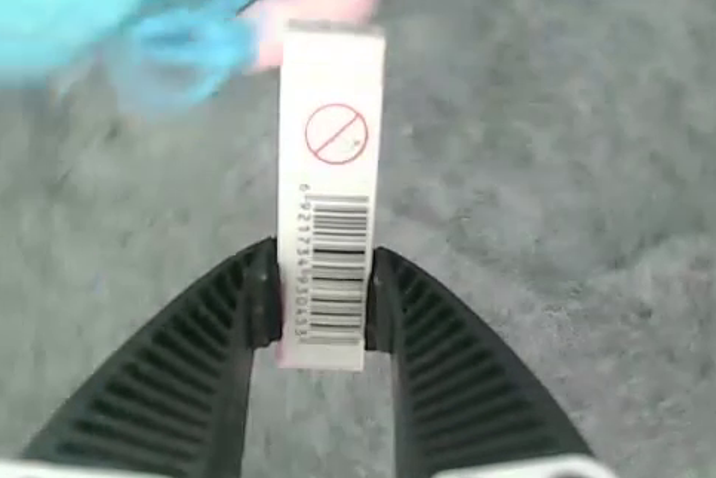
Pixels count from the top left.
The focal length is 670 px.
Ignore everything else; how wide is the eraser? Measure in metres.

0.018m

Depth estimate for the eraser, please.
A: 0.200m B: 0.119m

B

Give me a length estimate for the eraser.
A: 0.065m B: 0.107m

A

